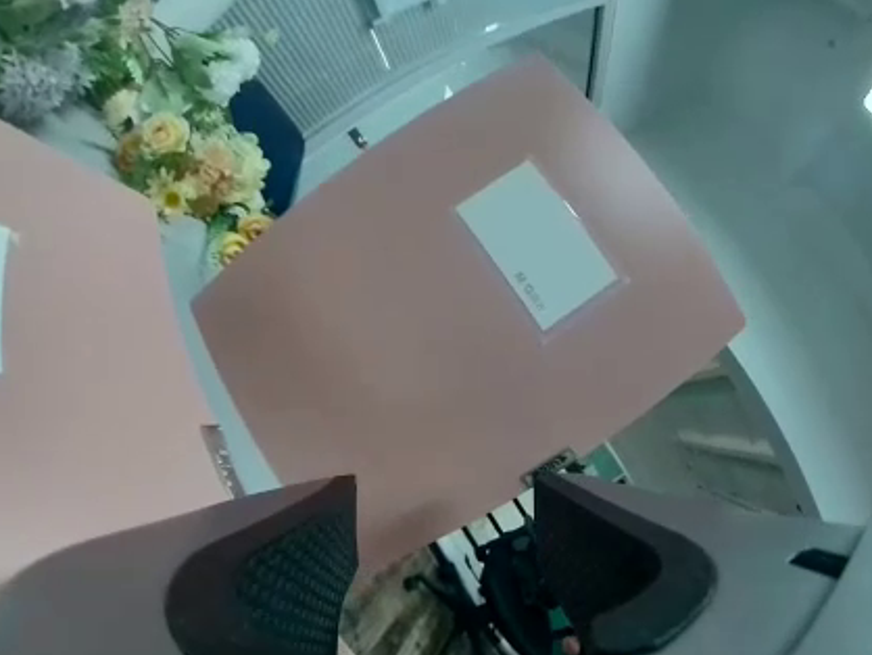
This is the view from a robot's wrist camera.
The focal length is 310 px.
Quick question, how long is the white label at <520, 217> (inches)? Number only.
4
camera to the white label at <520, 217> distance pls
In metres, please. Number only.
0.18
